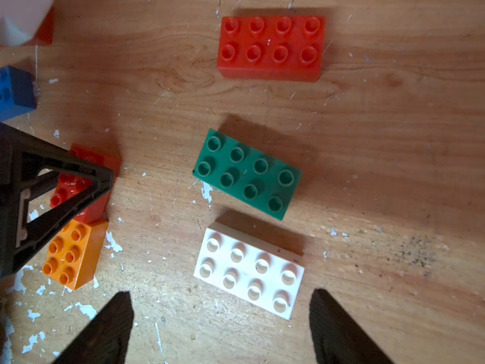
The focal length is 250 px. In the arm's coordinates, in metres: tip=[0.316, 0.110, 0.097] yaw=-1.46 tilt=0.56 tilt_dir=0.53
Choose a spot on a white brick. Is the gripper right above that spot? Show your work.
White brick: pixel (249, 271)
Going straight down, the gripper lands at: (250, 253)
Error right in the image ≈ 0.000 m
Error up in the image ≈ -0.010 m
Image right, in the arm's axes = (cos(yaw), sin(yaw)) = (cos(-1.46), sin(-1.46)) = (0.111, -0.994)
Image up, in the arm's axes = (-sin(yaw), cos(yaw)) = (0.994, 0.111)
Move = error right × image right + error up × image up = 0.000 × (0.111, -0.994) + (-0.010) × (0.994, 0.111) = (-0.010, -0.001) m
Target = tip + move = (0.316, 0.110) + (-0.010, -0.001) = (0.306, 0.109) m
Distance to move = √((-0.010)² + (-0.001)²) = 0.010 m
Lined up (within 0.02 m)? 0.010 < 0.02, so yes
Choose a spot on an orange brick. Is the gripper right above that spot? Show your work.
Orange brick: pixel (73, 252)
Going straight down, the gripper lands at: (250, 253)
Error right in the image ≈ -0.134 m
Error up in the image ≈ -0.009 m
Image right, in the arm's axes = (cos(yaw), sin(yaw)) = (cos(-1.46), sin(-1.46)) = (0.111, -0.994)
Image up, in the arm's axes = (-sin(yaw), cos(yaw)) = (0.994, 0.111)
Move = error right × image right + error up × image up = -0.134 × (0.111, -0.994) + (-0.009) × (0.994, 0.111) = (-0.024, 0.132) m
Target = tip + move = (0.316, 0.110) + (-0.024, 0.132) = (0.292, 0.242) m
Distance to move = √((-0.024)² + 0.132²) = 0.134 m
Lined up (within 0.02 m)? 0.134 ≥ 0.02, so no
